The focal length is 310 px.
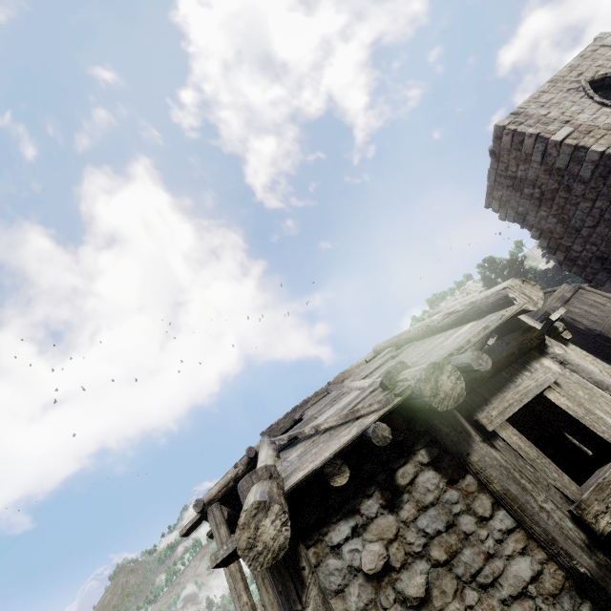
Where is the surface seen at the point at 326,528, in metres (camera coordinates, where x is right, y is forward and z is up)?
(0.24, 3.59, -2.62)

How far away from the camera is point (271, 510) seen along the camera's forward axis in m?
3.09

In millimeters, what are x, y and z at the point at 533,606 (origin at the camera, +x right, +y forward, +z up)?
(2154, 2891, -2850)

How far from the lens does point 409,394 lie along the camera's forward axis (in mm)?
3887

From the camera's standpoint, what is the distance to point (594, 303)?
60.7ft

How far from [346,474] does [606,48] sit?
18.1m

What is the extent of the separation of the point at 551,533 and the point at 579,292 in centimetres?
2205

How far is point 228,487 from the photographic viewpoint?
8.67 metres

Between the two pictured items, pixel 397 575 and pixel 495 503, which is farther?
pixel 495 503

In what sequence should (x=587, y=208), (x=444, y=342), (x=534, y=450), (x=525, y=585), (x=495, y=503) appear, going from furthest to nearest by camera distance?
(x=587, y=208), (x=444, y=342), (x=534, y=450), (x=495, y=503), (x=525, y=585)

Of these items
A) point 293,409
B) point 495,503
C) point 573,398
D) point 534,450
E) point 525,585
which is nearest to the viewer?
point 525,585

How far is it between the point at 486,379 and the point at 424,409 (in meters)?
1.38

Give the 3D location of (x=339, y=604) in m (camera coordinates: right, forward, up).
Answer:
(0.35, 3.14, -3.07)

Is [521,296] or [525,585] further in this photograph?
[521,296]

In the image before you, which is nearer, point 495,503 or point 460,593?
point 460,593

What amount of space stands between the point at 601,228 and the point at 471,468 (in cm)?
1274

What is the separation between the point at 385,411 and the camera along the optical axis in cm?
379

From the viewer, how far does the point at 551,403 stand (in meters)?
4.21

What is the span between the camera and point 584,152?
10047mm

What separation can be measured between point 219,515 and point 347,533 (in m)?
6.24

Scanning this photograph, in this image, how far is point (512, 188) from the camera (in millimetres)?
13211

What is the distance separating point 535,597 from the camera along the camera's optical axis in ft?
9.61

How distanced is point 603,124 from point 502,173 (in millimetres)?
3304
